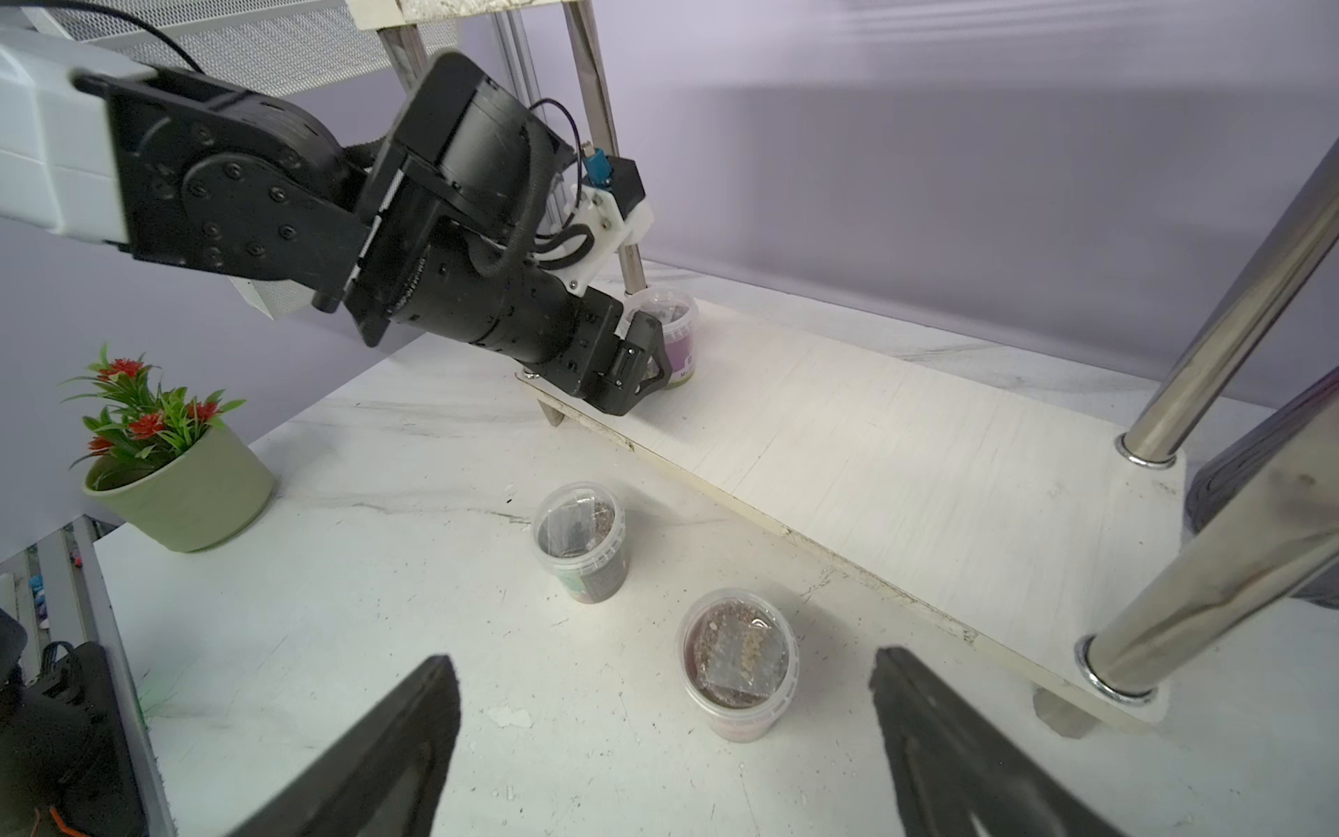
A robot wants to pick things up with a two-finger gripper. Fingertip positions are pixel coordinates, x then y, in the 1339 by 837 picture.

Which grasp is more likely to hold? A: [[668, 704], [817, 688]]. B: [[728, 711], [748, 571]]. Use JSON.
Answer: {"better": "A", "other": "finger_hits_object"}

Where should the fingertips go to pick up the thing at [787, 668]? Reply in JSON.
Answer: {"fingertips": [[666, 676], [814, 674]]}

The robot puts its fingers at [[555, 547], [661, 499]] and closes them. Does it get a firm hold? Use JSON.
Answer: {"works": false, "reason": "finger_hits_object"}

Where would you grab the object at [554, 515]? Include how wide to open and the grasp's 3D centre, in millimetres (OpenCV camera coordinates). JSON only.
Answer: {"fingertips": [[531, 578], [639, 520]], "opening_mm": 90, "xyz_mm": [-58, 100, 361]}

